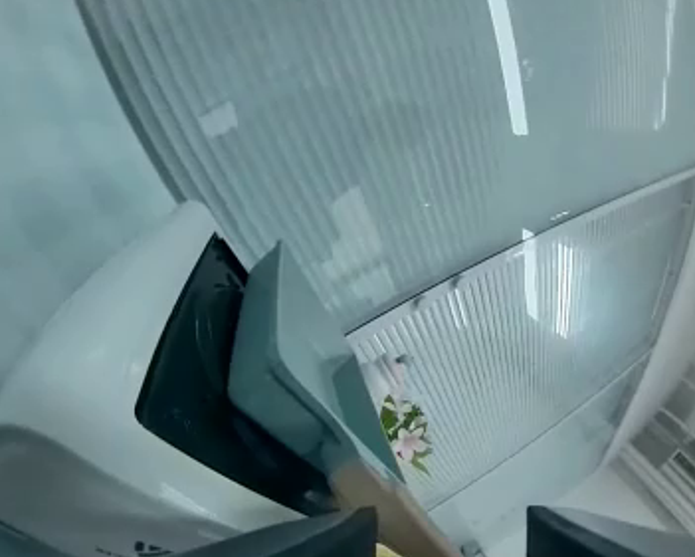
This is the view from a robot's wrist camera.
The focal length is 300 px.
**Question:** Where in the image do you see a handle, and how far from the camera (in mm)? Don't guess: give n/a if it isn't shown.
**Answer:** <444, 556>, 81 mm

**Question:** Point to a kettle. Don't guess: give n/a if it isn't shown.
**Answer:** n/a

